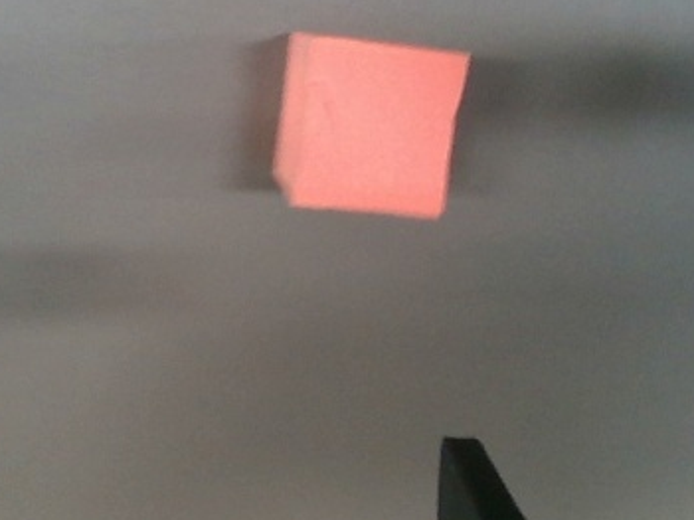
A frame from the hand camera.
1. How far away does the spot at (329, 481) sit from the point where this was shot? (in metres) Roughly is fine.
About 0.39 m from the camera.
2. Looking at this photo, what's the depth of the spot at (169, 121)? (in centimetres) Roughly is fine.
32 cm from the camera.
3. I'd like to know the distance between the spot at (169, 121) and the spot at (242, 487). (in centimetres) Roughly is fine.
Approximately 18 cm.
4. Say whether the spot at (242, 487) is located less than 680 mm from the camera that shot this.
yes
